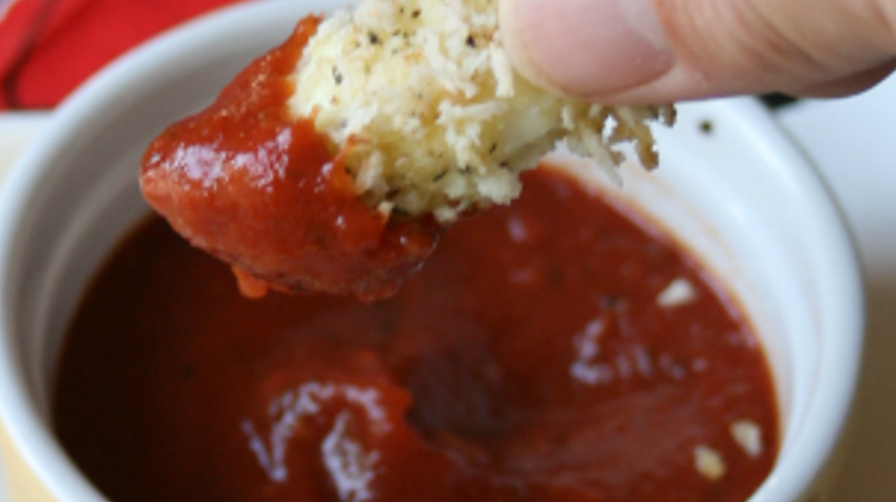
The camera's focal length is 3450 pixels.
Hey, which is nearer the camera, the baked mozzarella stick at <404, 99> or the red marinara sauce at <428, 408>? Tell me briefly.

The baked mozzarella stick, I think.

Let me check the distance from the baked mozzarella stick at <404, 99> to the red marinara sauce at <428, 408>. Tell me briefly.

Around 5.9 cm.

